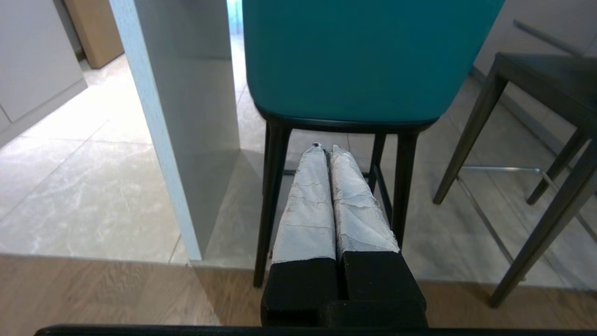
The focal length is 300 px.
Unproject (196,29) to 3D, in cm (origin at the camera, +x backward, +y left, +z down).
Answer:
(-75.4, 25.8, -35.5)

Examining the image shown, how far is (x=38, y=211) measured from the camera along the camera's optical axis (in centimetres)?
107.5

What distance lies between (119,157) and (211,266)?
0.755 metres

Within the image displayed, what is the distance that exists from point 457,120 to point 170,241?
1635 millimetres

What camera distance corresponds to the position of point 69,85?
1707mm

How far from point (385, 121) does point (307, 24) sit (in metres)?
0.225

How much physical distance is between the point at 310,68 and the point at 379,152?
625 mm

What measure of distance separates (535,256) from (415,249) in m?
0.351

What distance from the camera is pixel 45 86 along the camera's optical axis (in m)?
1.547

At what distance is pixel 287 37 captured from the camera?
1.447ft

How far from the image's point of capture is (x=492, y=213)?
3.915 feet

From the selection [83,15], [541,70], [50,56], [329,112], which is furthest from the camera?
[83,15]

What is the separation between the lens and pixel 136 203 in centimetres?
113.4

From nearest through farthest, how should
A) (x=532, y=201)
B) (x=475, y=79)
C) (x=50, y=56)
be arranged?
(x=532, y=201) → (x=50, y=56) → (x=475, y=79)

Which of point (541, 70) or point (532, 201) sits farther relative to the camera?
point (532, 201)

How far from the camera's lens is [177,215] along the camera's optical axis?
828 millimetres

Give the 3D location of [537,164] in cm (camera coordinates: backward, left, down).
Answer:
(-146.1, -115.7, -3.5)

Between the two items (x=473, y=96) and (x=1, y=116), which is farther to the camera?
(x=473, y=96)

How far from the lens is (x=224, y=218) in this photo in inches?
43.39

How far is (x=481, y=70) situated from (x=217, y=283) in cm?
222.0

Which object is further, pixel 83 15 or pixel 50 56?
pixel 83 15

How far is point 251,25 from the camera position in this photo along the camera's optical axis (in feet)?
1.482

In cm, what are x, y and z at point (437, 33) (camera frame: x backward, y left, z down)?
(-43.4, -19.8, -19.9)
